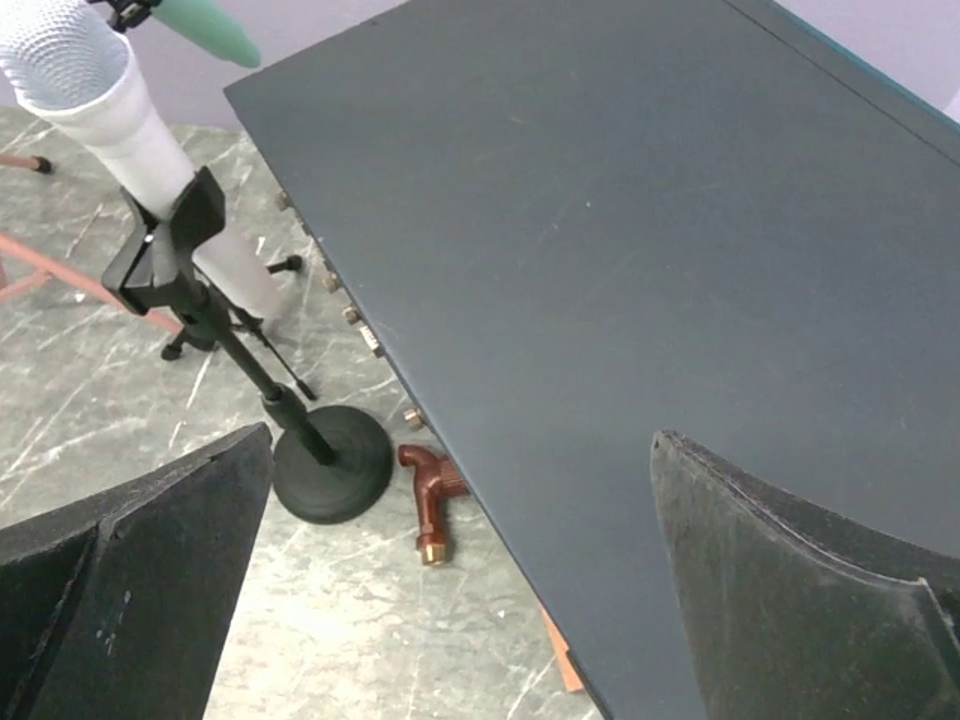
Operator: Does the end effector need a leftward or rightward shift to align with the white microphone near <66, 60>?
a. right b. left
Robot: b
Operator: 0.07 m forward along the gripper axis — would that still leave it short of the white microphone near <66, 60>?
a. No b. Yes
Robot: b
